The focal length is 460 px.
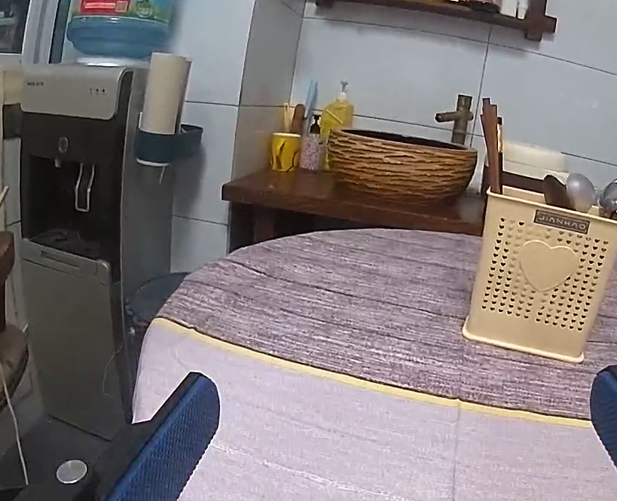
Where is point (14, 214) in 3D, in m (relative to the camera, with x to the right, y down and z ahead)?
(-0.748, -0.082, 0.989)

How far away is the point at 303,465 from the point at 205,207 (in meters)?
0.98

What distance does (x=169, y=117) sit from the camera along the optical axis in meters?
0.92

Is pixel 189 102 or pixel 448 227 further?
pixel 189 102

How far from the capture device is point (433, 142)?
1.28 metres

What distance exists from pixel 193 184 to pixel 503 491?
106.9 centimetres

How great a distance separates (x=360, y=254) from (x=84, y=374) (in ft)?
2.73

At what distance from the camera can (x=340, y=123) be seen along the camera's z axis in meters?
1.36

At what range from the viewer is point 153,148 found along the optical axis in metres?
0.93

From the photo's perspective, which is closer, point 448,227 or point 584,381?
point 584,381

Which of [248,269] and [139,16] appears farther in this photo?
[139,16]

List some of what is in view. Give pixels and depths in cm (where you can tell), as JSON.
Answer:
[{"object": "basket sink", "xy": [399, 160], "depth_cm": 100.1}, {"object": "water dispenser", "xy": [79, 218]}, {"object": "round table", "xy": [328, 489], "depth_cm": 25.8}, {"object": "cream perforated utensil holder", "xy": [544, 275], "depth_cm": 40.0}]

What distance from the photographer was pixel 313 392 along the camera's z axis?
35.7 cm

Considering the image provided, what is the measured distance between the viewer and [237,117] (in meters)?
1.10

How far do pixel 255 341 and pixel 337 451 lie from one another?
0.15 metres

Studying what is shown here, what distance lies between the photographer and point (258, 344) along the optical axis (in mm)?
419

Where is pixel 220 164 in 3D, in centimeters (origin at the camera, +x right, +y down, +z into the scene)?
(-22.7, -21.2, 114.3)

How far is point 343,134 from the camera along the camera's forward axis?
3.517 ft
